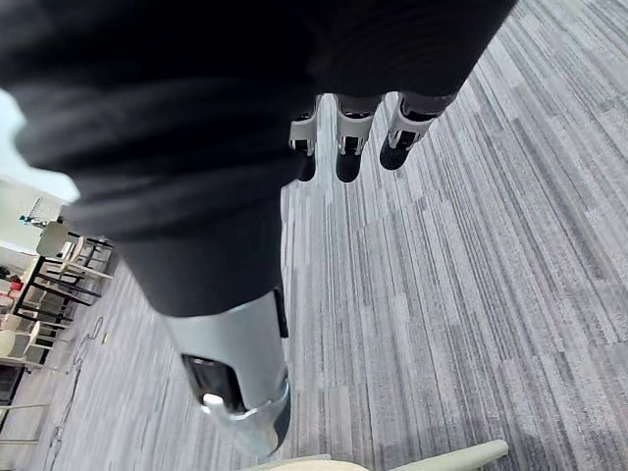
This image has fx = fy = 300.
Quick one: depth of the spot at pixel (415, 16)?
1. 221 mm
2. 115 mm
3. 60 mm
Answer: 3
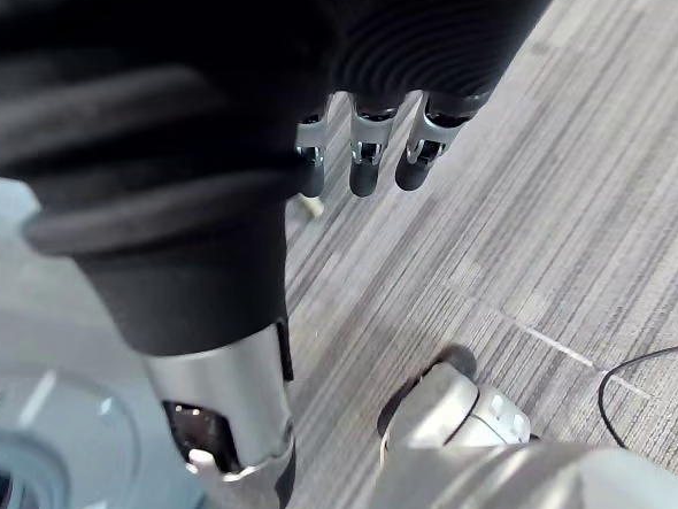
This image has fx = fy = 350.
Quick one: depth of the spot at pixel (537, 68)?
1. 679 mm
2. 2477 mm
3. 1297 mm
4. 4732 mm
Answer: 1
